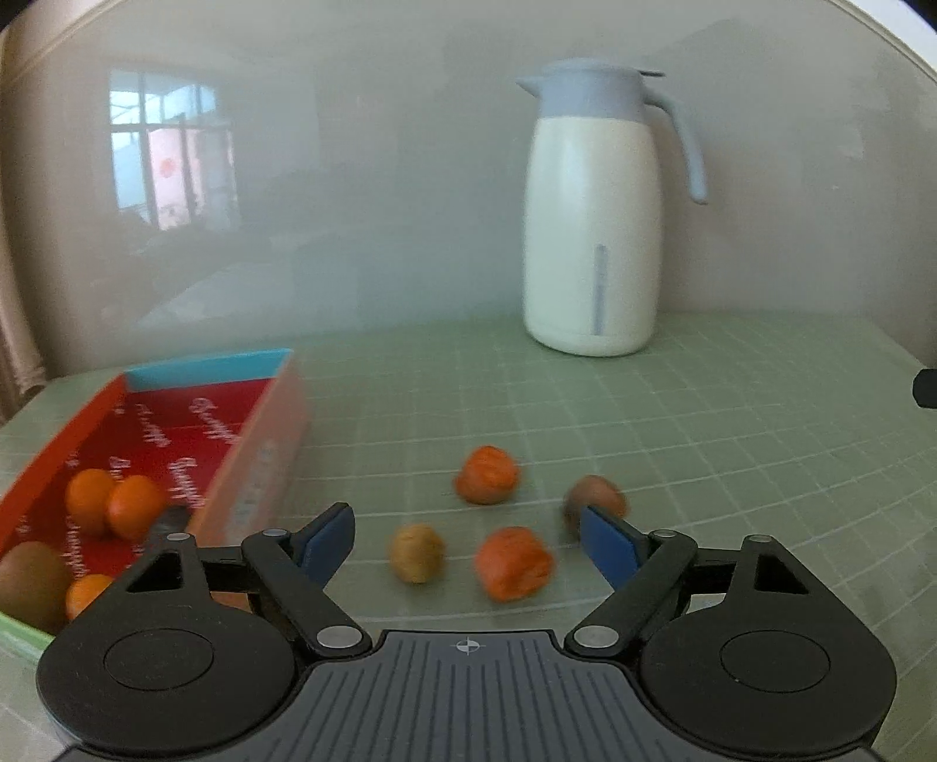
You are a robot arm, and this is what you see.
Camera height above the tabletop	172 millimetres
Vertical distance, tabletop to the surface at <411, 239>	92 millimetres
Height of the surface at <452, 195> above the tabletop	137 millimetres
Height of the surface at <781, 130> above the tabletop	257 millimetres
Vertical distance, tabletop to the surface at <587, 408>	0 millimetres
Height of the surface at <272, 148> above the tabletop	221 millimetres
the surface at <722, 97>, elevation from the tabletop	279 millimetres
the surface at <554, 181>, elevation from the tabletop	155 millimetres
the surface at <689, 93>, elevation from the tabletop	274 millimetres
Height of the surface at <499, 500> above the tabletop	0 millimetres
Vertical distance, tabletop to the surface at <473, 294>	24 millimetres
